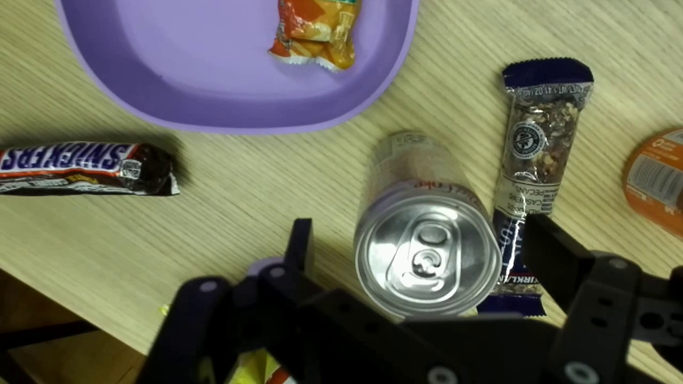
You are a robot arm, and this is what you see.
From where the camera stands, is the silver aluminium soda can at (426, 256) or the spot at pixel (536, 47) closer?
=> silver aluminium soda can at (426, 256)
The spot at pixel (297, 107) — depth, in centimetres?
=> 22.7
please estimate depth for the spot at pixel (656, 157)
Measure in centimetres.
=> 20.7
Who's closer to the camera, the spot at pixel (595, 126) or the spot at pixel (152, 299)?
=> spot at pixel (595, 126)
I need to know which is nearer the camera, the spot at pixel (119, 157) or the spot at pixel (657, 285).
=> spot at pixel (657, 285)
